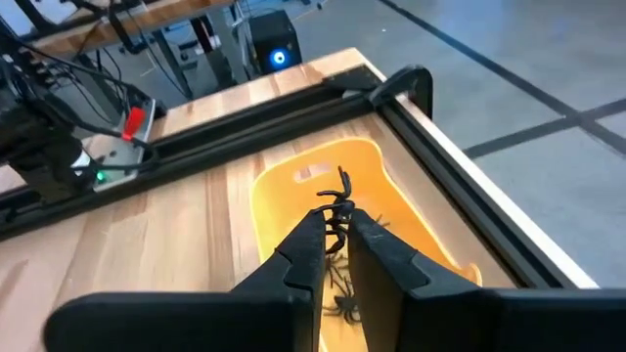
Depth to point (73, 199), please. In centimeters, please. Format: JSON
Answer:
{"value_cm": 35.5}
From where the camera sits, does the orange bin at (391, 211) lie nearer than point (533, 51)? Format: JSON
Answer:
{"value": true}
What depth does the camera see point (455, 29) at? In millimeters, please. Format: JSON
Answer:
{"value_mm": 2305}
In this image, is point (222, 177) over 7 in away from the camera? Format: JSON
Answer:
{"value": true}
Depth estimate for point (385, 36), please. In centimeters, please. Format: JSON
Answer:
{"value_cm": 250.9}
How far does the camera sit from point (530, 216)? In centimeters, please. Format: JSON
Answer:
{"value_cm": 112.9}
